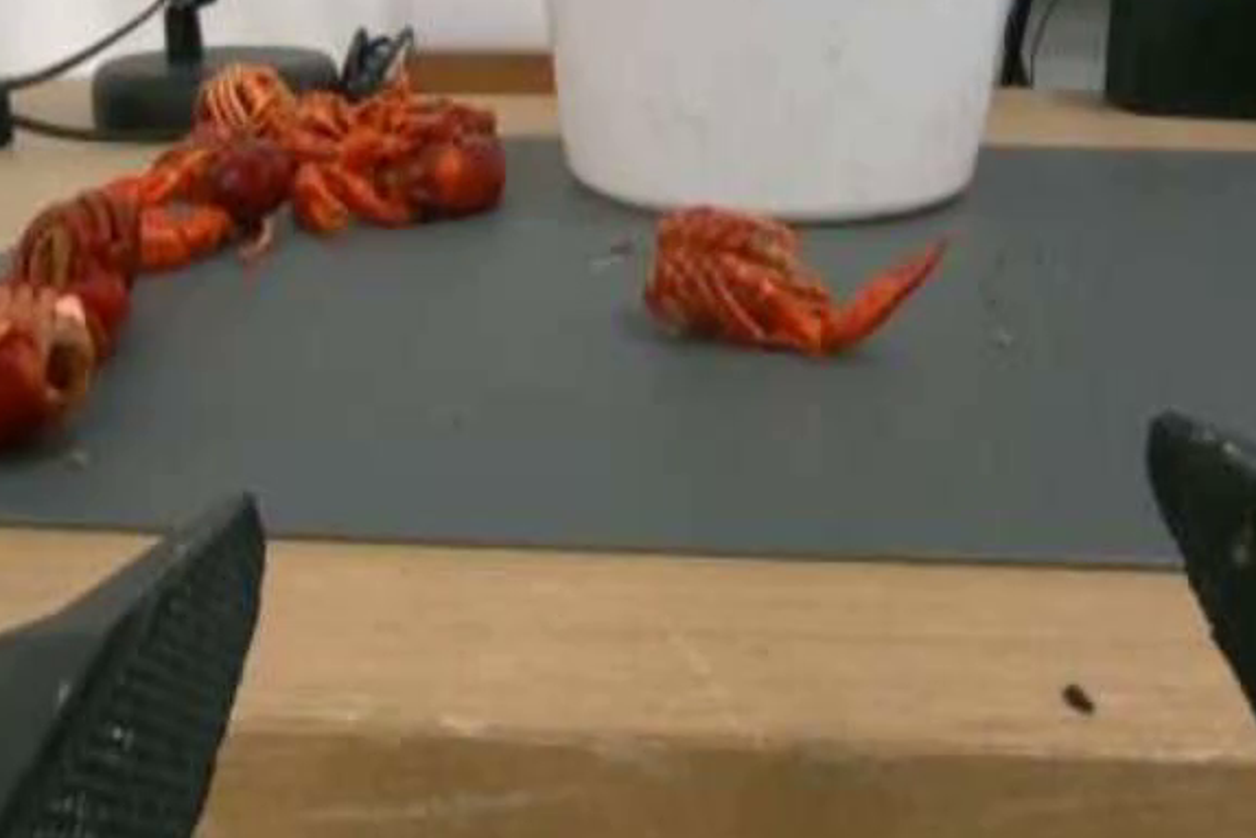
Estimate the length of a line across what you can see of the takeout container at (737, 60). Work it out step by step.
Physical size ≈ 18.0 cm
Endpoints: (557, 59), (999, 63)
Size in the image = √((999 − 557)² + (63 − 59)²) = 442 px
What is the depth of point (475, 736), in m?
0.168
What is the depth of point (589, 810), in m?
0.168
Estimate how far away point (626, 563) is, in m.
0.208
